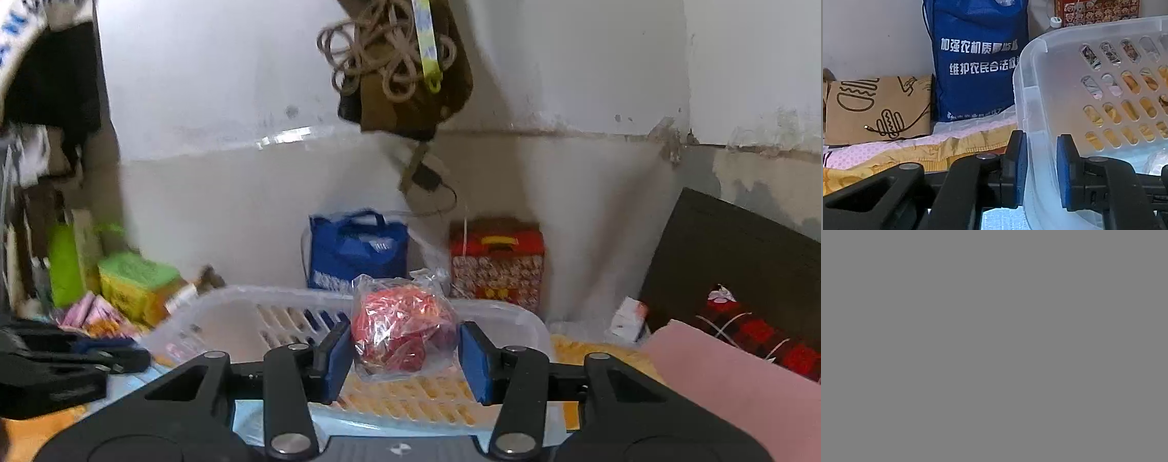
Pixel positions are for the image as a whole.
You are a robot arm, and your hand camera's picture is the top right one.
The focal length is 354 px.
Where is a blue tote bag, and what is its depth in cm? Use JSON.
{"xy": [974, 48], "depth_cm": 83.4}
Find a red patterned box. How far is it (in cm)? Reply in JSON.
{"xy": [1100, 4], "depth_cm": 102.2}
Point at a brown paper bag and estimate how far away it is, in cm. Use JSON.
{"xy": [875, 110], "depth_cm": 86.3}
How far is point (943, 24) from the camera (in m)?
0.821
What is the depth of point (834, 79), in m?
0.892
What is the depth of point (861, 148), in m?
0.749
